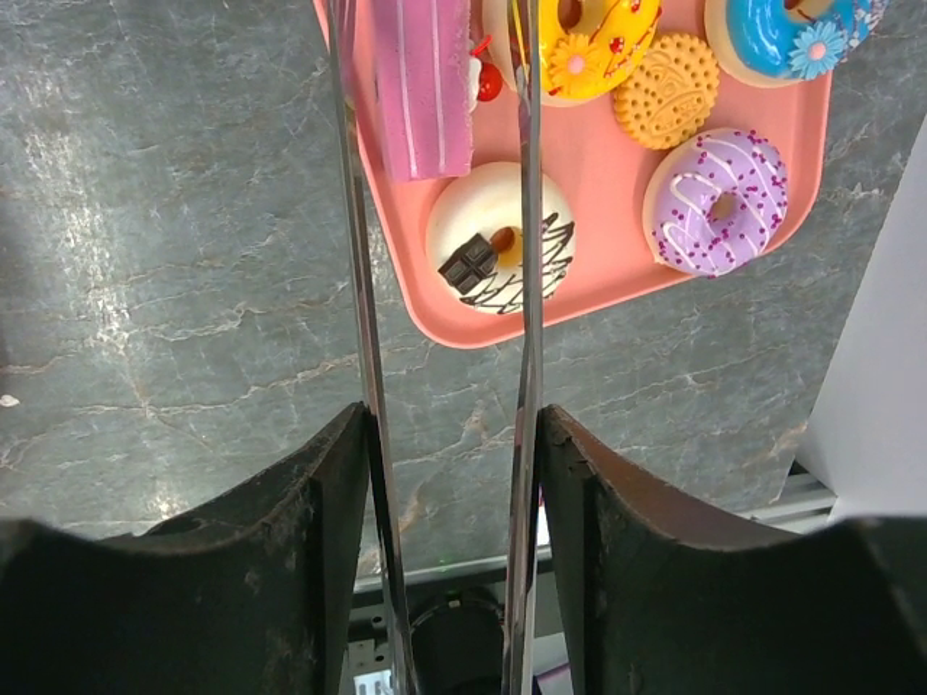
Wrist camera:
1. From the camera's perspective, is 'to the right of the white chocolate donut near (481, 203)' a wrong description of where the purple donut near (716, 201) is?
no
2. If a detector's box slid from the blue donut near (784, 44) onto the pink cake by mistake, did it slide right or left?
left
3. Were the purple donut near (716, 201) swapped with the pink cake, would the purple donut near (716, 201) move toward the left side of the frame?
yes
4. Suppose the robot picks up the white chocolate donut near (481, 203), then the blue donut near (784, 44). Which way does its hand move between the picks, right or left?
right
